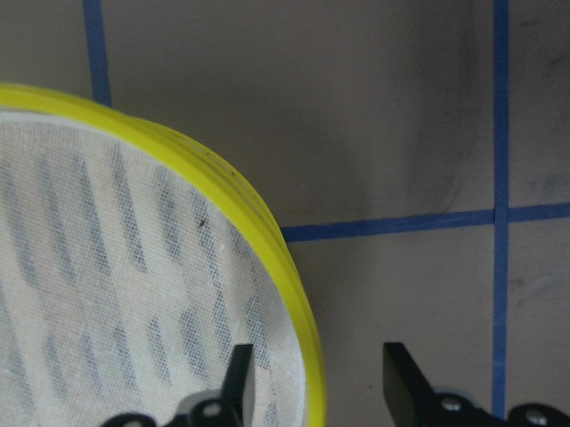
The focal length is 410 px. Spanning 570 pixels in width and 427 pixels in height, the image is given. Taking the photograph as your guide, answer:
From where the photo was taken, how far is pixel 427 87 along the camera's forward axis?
0.833 feet

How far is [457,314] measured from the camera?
276 millimetres

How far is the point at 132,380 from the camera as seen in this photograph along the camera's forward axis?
6.89 inches

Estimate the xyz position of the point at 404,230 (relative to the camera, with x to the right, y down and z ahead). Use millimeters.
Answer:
(75, 11, 265)

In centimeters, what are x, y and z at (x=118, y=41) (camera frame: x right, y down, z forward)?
(-9.5, -9.7, 23.3)

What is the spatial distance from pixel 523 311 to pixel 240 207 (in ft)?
0.79

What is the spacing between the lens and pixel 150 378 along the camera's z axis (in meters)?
0.18

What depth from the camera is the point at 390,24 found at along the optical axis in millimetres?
246

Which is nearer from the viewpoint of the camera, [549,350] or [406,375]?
[406,375]

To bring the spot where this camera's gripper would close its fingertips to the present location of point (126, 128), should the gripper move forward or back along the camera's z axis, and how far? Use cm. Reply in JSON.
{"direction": "back", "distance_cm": 3.0}

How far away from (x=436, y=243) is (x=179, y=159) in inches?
7.59

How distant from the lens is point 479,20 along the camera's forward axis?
0.824 ft

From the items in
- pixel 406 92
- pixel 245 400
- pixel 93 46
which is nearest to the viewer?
pixel 245 400

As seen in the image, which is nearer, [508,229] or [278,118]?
[278,118]

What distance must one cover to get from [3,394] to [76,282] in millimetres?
57

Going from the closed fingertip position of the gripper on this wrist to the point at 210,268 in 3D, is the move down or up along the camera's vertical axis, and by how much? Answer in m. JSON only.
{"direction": "up", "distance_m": 0.035}

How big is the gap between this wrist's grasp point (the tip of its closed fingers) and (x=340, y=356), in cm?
12.0

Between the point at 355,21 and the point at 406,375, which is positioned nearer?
the point at 406,375

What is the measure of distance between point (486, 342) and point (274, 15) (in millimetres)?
251

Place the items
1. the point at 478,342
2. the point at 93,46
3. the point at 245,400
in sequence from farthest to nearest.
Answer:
the point at 478,342, the point at 93,46, the point at 245,400

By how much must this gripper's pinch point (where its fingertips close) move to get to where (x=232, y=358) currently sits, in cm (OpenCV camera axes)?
(-3.0, -0.8, -1.9)

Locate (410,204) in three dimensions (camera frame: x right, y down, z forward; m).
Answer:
(0.078, -0.006, 0.263)

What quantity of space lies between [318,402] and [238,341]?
44 mm

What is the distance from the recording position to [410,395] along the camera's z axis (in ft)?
0.39

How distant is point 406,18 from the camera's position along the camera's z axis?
9.72 inches

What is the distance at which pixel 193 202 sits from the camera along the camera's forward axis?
16.2 cm

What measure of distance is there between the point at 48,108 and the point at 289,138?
0.14 metres
